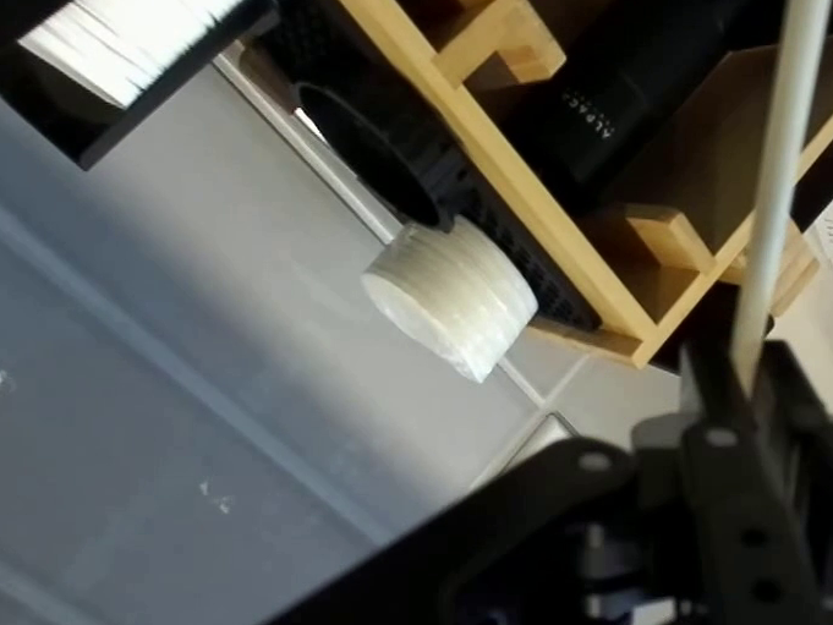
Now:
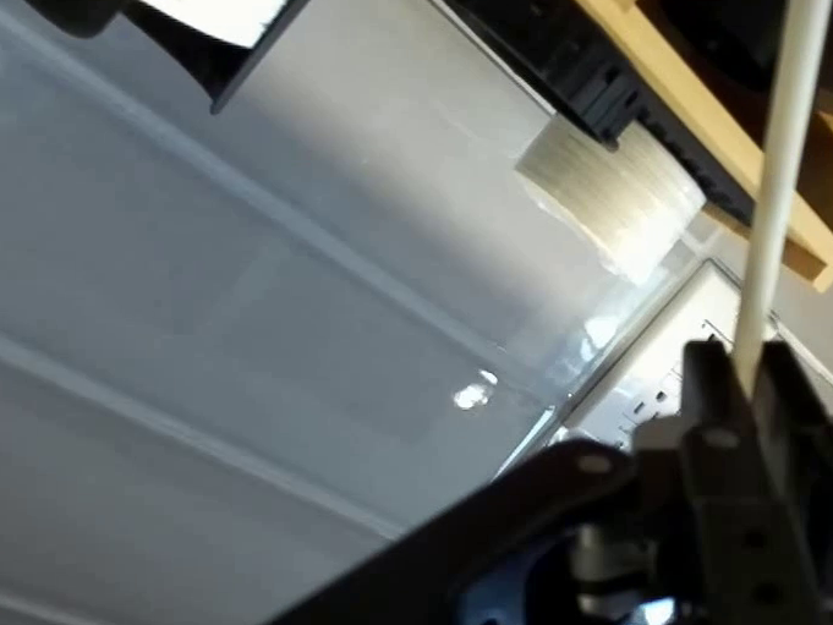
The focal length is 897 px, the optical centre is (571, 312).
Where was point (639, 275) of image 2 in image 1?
[483, 369]
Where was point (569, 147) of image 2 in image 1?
[410, 245]
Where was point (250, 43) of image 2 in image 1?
[124, 102]
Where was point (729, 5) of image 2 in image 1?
[547, 132]
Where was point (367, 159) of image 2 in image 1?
[223, 286]
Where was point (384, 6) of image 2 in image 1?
[250, 149]
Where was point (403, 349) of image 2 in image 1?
[244, 486]
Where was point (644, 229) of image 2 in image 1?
[480, 317]
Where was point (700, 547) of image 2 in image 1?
on the gripper
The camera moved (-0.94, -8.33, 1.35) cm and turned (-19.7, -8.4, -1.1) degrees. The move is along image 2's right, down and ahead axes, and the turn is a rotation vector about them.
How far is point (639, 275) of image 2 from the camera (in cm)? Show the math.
Match in image 1: (483, 369)
Lens distortion: small
Corrected for the turn = (483, 369) rotated by (19.7, 8.4, 1.1) degrees = (617, 53)
Shift in y = 53 - 275 = -222 px
Pixels from centre = 53 - 312 = -259 px
Depth = (focal length · move down - pixels from centre · move ahead) / shift = (897 · (-8.33) - (-259) · 1.35) / (-222) = (-7472.01 - (-349.65)) / (-222) = -7122.36 / (-222) = 32.1 cm
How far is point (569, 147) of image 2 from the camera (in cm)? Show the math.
Match in image 1: (410, 245)
Lens distortion: small
Corrected for the turn = (410, 245) rotated by (19.7, 8.4, 1.1) degrees = (541, -86)
Shift in y = -86 - 147 = -233 px
Pixels from centre = -86 - 312 = -398 px
Depth = (focal length · move down - pixels from centre · move ahead) / shift = (897 · (-8.33) - (-398) · 1.35) / (-233) = (-7472.01 - (-537.3)) / (-233) = -6934.71 / (-233) = 29.8 cm
